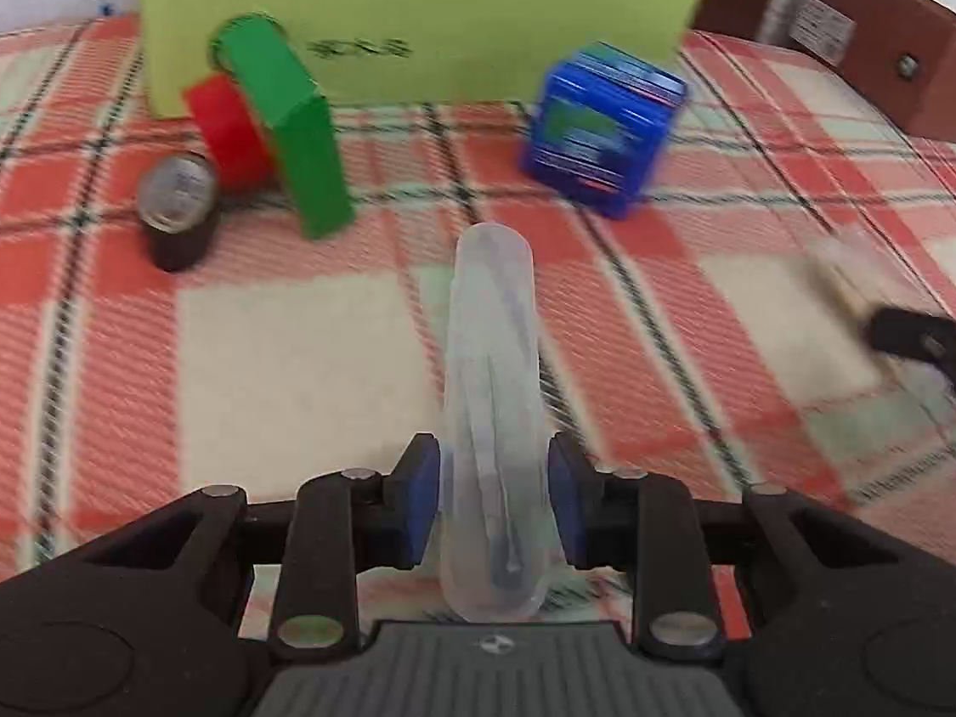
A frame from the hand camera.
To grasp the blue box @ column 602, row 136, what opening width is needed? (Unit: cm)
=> 5.5 centimeters wide.
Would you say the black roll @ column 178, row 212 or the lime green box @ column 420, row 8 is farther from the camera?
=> The lime green box is more distant.
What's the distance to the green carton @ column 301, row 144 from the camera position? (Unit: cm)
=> 19.0 centimeters.
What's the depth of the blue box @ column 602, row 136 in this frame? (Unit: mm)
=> About 247 millimeters from the camera.
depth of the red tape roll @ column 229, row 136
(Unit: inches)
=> 7.9 inches or so.
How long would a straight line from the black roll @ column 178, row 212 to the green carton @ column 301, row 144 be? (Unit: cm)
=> roughly 4.9 centimeters
